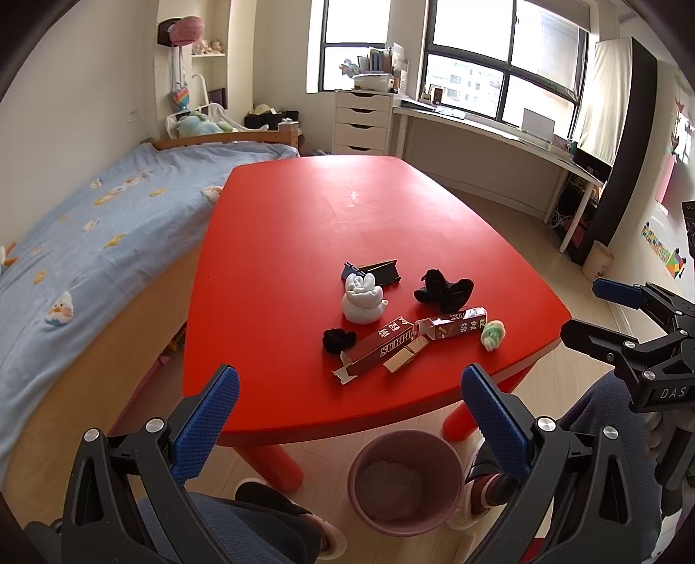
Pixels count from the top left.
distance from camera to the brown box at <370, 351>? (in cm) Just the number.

23.9

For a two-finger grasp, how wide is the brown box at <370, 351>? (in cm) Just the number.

2.7

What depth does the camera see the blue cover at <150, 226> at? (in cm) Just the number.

49.6

